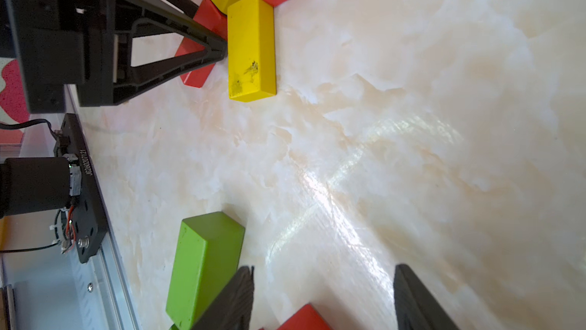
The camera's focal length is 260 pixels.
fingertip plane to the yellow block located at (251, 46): 10.5 centimeters
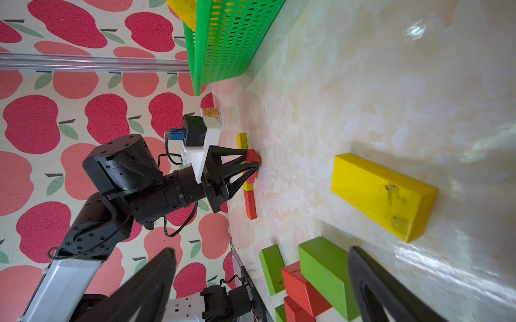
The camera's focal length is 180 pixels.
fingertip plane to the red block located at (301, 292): 4.9 centimeters
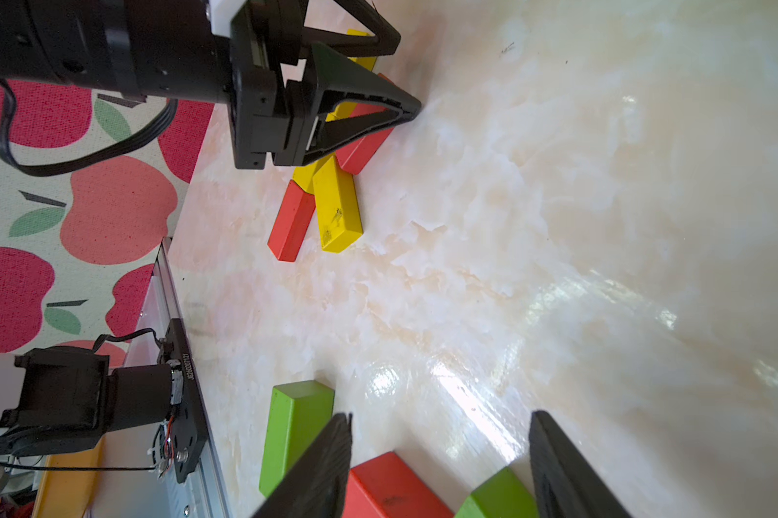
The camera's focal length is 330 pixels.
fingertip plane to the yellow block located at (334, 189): 16.1 centimeters
